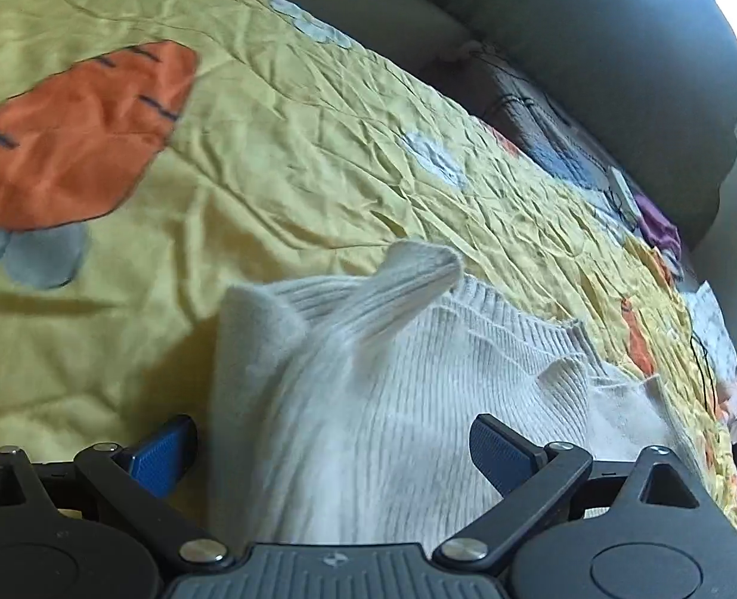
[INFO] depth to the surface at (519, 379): 24.6 cm.
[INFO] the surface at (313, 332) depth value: 14.1 cm.
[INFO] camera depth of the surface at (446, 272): 17.6 cm.
